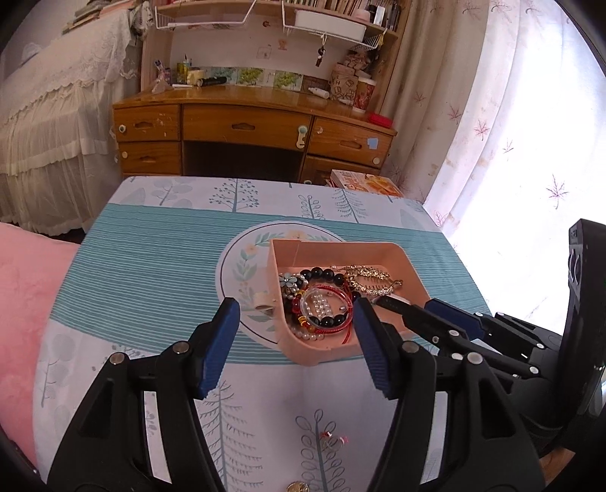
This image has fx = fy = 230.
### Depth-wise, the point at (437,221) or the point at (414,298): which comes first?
point at (414,298)

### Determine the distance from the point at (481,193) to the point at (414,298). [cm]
41.2

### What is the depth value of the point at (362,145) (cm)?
85.0

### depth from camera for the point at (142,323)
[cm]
19.5

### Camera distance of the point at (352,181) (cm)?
73.4

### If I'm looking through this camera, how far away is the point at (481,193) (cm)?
44.3

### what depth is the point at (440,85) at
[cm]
58.0

